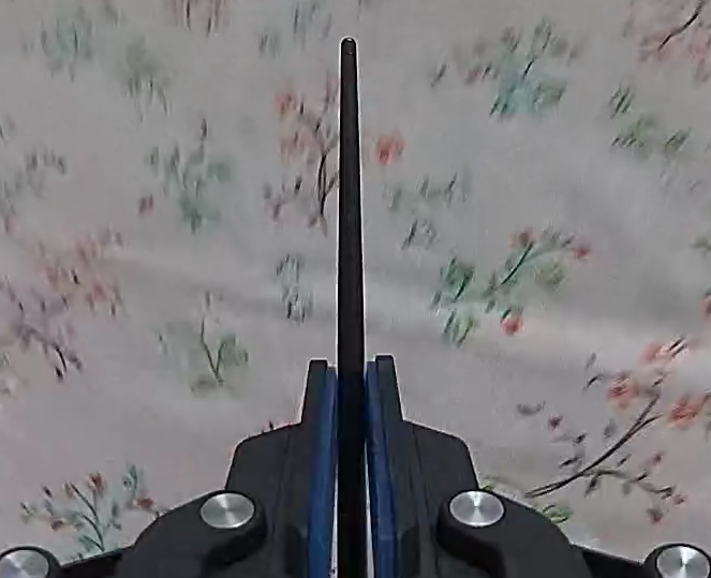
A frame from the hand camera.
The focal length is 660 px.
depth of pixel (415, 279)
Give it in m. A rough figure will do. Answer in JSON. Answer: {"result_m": 0.21}
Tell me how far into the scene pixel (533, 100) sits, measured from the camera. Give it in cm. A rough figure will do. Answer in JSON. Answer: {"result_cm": 22}
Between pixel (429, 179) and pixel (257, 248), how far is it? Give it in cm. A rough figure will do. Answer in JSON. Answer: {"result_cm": 6}
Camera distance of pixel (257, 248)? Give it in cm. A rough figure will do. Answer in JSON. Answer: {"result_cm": 22}
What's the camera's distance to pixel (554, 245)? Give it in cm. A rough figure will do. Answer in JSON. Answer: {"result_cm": 20}
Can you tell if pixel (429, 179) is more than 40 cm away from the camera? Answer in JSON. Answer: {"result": false}
